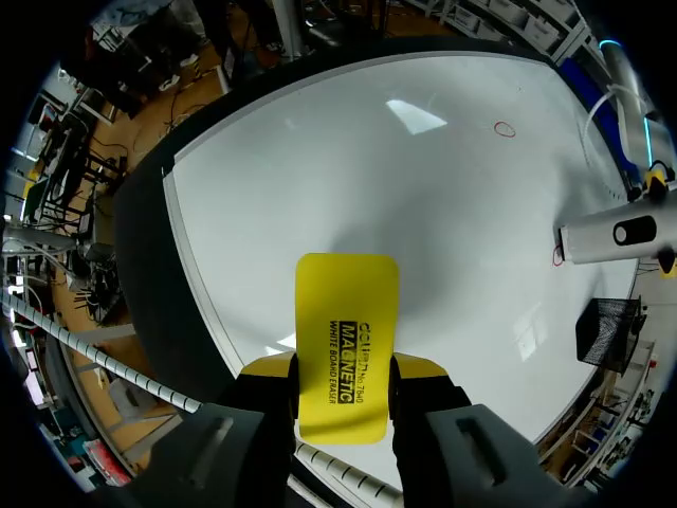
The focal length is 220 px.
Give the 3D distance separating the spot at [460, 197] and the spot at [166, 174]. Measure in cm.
around 31.7 cm

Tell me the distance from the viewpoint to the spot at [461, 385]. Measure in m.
around 0.162 m

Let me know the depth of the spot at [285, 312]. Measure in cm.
around 17.0 cm

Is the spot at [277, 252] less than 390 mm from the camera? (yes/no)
yes

